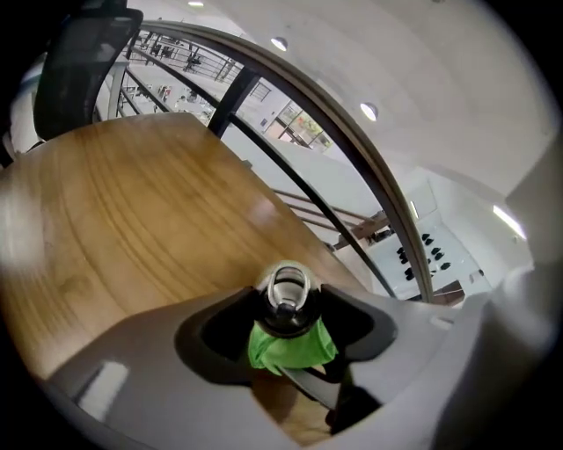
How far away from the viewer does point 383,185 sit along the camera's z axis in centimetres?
32.1

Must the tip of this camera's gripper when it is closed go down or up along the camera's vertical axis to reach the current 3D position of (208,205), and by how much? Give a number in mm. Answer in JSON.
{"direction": "up", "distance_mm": 87}

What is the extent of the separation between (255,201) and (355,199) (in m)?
1.980

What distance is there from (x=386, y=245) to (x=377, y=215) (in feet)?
8.085

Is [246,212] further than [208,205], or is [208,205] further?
[246,212]

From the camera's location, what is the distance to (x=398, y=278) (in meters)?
2.573

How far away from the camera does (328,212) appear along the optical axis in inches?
17.59

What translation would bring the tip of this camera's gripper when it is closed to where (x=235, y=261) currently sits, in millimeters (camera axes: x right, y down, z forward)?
(-88, 8, 94)

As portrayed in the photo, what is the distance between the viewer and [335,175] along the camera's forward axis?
5.807 feet

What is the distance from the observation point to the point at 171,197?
0.175 metres

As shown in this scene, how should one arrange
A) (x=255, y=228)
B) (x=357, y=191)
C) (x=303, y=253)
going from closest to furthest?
1. (x=255, y=228)
2. (x=303, y=253)
3. (x=357, y=191)

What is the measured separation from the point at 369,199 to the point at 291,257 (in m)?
2.047

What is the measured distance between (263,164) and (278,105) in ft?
19.192

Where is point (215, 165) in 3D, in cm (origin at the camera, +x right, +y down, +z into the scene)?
(-15.8, -13.4, 27.0)

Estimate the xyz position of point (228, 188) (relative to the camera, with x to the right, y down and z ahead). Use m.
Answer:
(-0.120, -0.076, 0.265)

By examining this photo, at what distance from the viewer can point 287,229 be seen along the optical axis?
322mm

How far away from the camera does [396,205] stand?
334 mm

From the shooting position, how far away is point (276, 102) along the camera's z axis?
5.083m

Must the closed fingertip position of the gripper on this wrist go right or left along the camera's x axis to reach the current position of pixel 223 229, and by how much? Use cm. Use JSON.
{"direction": "left", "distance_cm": 11.3}

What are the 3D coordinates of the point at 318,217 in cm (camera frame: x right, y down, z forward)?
(54.0, -10.1, 205.2)

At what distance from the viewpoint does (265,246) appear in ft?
0.842

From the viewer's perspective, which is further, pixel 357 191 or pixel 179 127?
pixel 357 191

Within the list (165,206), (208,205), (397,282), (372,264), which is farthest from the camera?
(397,282)

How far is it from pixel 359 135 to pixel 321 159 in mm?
1609

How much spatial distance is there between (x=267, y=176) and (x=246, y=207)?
71.54 inches

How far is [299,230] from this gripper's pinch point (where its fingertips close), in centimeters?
24.8

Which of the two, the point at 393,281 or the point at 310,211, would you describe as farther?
the point at 393,281
